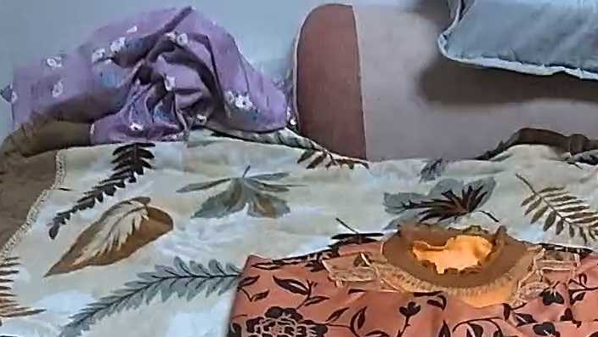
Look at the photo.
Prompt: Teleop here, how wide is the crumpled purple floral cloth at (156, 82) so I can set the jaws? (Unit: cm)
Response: ~20.0 cm

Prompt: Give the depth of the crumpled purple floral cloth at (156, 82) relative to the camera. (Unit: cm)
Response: ~77.4 cm

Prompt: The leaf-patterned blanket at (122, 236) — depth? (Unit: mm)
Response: ~620 mm

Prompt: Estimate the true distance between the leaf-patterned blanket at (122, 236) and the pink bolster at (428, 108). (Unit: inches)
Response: ~18.9 in

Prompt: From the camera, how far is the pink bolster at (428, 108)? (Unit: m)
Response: ~0.755 m

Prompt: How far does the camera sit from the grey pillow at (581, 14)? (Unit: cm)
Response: ~62.0 cm

